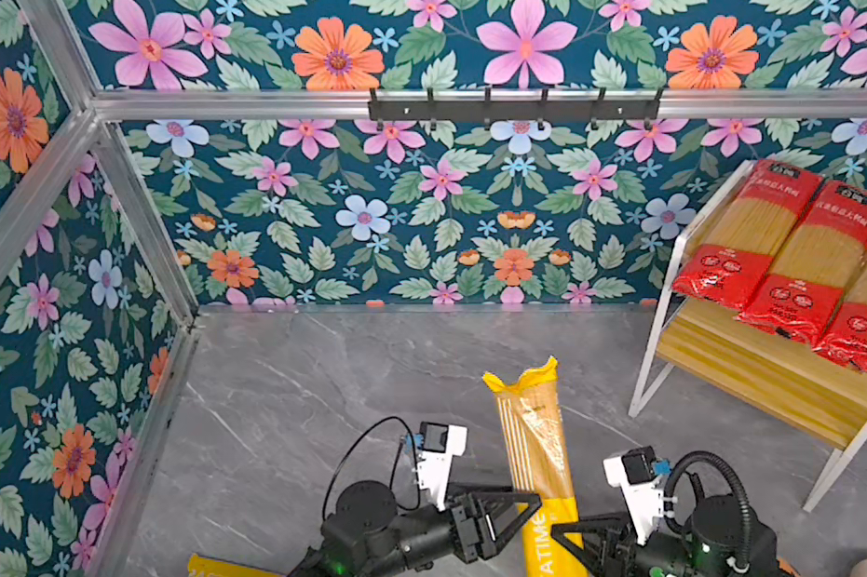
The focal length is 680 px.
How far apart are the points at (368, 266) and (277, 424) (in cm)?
32.0
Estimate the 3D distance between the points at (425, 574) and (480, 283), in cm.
53.5
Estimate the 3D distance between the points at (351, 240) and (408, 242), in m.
0.10
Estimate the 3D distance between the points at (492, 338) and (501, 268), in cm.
12.6
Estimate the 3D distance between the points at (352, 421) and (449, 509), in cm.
43.7
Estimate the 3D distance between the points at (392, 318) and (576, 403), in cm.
36.7
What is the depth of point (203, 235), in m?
1.16
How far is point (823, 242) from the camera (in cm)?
80.7
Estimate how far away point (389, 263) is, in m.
1.20
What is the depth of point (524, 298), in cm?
125.5
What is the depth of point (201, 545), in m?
0.96
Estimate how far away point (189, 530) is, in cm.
96.6
